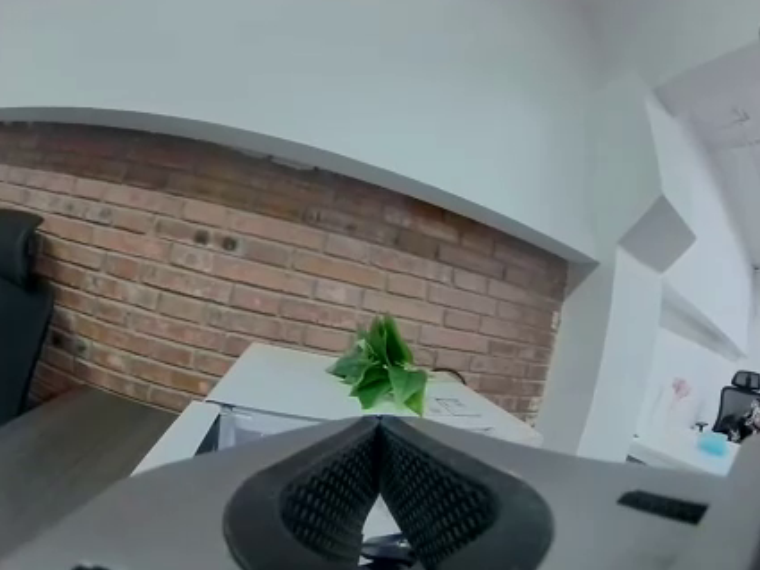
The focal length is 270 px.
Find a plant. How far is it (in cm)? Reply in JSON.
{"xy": [376, 365], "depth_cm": 37.6}
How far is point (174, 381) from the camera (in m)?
0.552
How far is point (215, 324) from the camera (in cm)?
58.4
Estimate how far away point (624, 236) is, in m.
0.636
